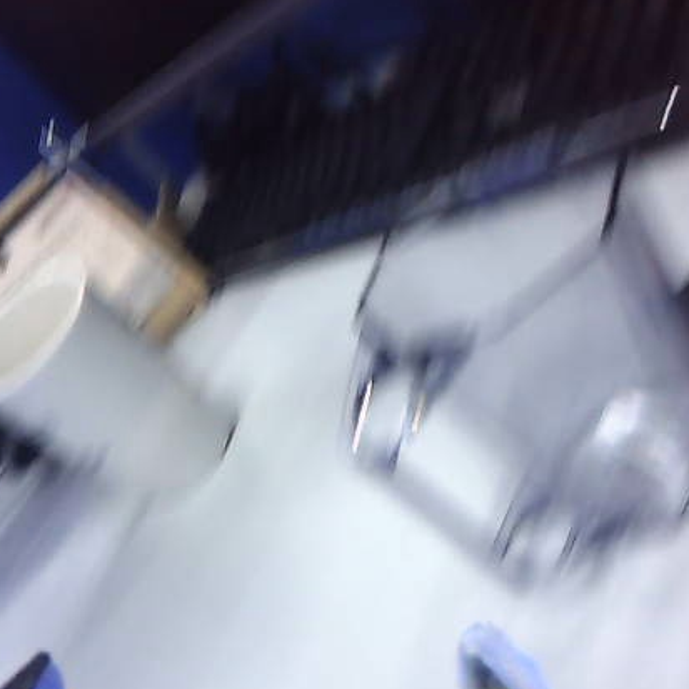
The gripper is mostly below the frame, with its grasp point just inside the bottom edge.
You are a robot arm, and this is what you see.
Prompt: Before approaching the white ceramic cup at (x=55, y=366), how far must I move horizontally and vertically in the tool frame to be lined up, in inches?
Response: 4.9 to the left / 4.2 down

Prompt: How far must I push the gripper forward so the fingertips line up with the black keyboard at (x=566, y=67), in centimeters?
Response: 34.8

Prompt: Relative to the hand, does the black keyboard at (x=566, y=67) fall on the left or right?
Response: right

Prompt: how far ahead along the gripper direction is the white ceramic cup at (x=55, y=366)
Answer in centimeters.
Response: 24.0

